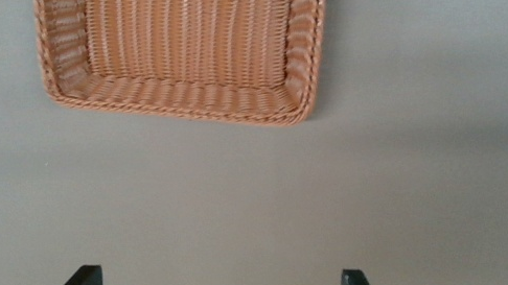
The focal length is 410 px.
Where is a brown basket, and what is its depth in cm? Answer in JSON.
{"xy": [180, 7], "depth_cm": 52.6}
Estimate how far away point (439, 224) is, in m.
0.579
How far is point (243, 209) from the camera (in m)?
0.602
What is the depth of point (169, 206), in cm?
61.2
